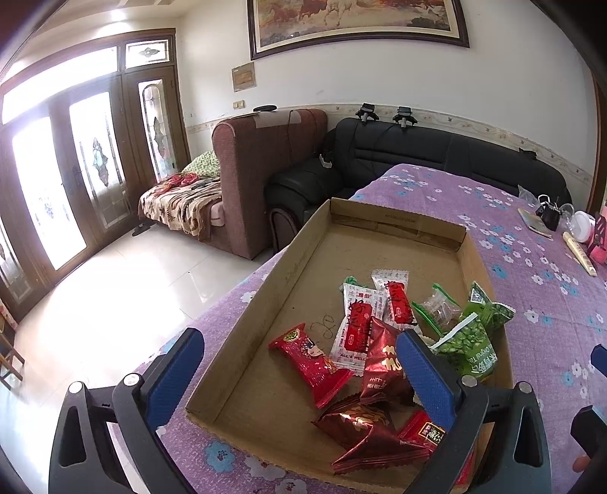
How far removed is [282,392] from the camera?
0.486 ft

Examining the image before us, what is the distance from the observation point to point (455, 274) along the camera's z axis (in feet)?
0.78

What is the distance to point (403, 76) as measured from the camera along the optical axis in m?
1.16

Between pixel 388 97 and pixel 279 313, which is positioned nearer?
pixel 279 313

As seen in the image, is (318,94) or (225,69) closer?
(318,94)

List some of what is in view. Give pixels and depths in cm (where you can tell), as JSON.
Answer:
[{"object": "cardboard tray", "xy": [273, 304], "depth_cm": 19.9}, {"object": "green pea packs", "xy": [472, 352], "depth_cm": 11.3}, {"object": "long red packet", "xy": [311, 363], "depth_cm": 14.9}, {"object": "desk", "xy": [531, 289]}]

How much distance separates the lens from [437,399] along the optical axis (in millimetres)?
63

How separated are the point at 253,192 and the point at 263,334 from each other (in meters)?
1.23

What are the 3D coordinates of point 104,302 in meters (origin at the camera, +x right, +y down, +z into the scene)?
(-1.482, 0.302, 1.286)

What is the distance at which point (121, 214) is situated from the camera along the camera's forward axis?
212.7cm

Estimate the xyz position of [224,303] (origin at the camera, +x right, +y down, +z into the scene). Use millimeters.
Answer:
(-78, 42, 229)

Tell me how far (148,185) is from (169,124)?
854 mm

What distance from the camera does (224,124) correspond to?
1008 mm

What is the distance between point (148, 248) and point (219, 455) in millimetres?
2213

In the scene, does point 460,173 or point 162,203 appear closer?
point 460,173

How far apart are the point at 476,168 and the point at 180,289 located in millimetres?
2047

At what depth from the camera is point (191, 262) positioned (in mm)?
1612

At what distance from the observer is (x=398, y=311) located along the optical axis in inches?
6.92
